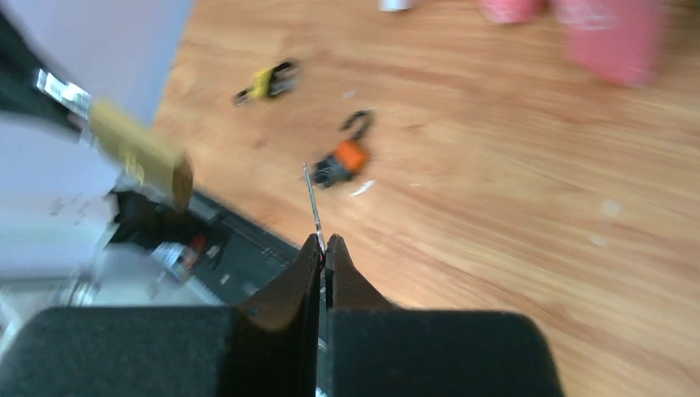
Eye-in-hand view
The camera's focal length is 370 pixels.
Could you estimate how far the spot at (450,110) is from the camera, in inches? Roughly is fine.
17 inches
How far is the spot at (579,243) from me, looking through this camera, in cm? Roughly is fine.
34 centimeters
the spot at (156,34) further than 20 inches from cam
yes
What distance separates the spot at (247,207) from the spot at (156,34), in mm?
482 millimeters
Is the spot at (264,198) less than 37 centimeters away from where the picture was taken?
no
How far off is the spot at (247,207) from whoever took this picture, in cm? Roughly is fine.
59 centimeters
